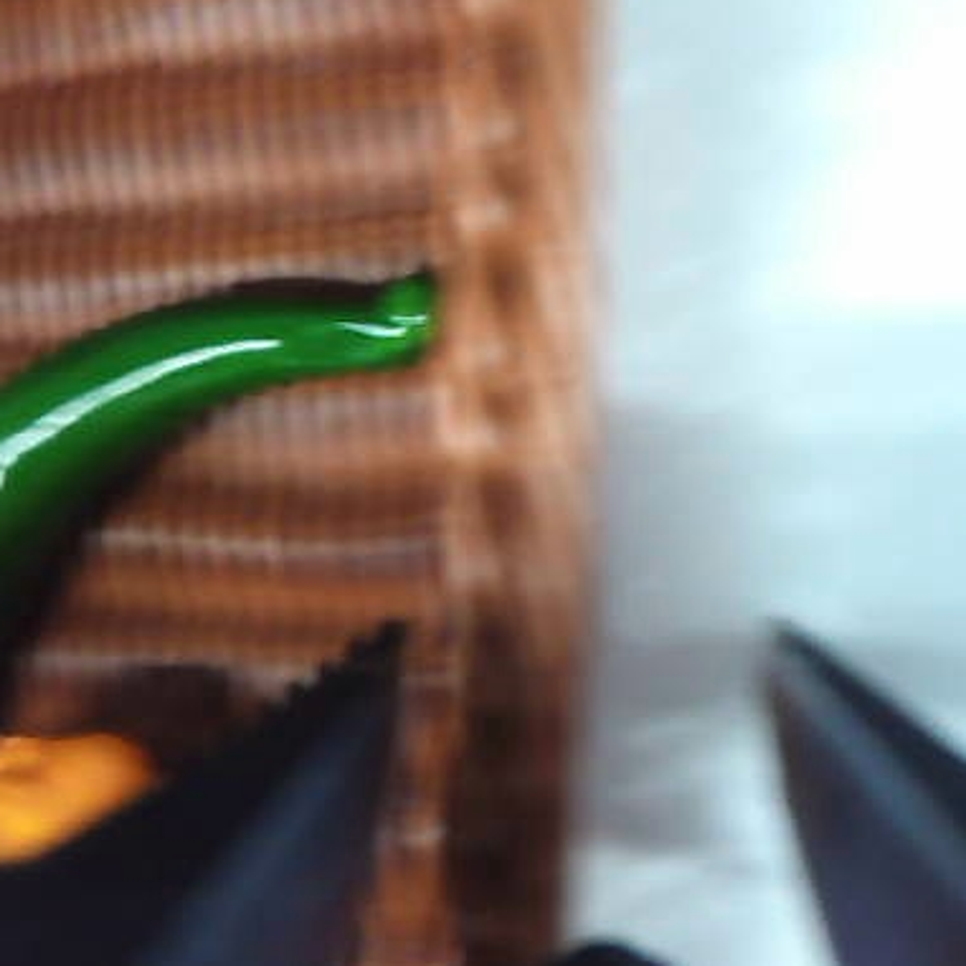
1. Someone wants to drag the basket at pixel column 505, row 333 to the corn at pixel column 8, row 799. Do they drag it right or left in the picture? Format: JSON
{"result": "left"}
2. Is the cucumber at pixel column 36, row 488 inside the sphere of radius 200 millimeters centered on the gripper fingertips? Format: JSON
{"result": true}
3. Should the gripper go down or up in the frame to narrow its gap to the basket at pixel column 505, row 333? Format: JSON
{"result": "up"}
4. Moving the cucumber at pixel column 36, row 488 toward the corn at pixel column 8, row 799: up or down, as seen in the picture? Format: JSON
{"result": "down"}
